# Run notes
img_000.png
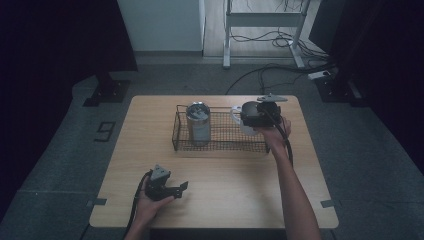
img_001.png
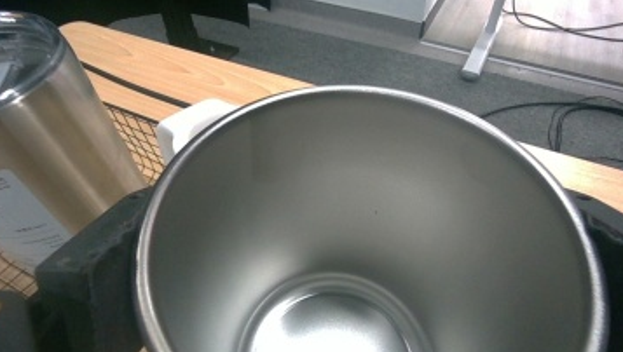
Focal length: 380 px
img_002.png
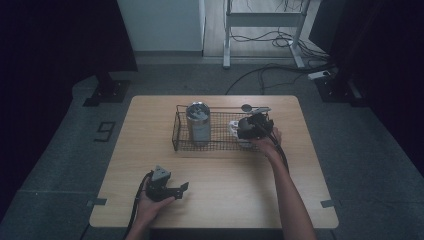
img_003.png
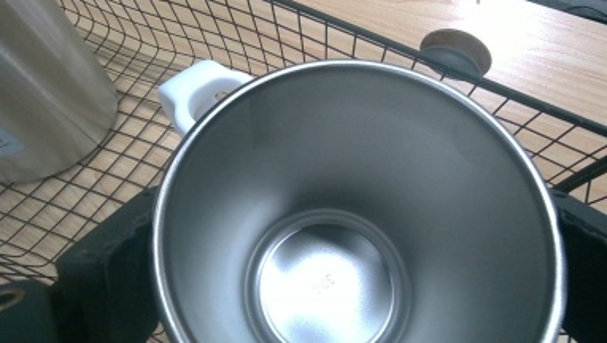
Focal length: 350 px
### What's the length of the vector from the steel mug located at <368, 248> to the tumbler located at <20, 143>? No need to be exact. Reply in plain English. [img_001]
The distance is about 0.16 m.

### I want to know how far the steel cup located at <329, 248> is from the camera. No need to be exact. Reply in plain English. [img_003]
Looks like 0.11 m.

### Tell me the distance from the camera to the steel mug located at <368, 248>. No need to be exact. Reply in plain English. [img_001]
I'd say 0.11 m.

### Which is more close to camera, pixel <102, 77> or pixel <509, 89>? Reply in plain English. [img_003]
I'd say pixel <509, 89>.

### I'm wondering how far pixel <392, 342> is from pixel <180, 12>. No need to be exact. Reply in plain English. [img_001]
~1.60 m

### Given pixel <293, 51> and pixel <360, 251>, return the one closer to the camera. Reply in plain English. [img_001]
It's pixel <360, 251>.

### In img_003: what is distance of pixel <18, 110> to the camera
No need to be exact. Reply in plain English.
Depth: 0.15 m.

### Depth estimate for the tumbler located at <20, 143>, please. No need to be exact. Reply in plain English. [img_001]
0.16 m or so.

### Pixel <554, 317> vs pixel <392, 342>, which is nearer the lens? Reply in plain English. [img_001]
It looks like pixel <554, 317> is nearer.

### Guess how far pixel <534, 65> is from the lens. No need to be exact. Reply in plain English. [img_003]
About 0.23 m.

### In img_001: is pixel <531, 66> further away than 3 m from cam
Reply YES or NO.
NO

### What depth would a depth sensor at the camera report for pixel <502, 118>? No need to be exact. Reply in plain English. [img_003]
Around 0.21 m.

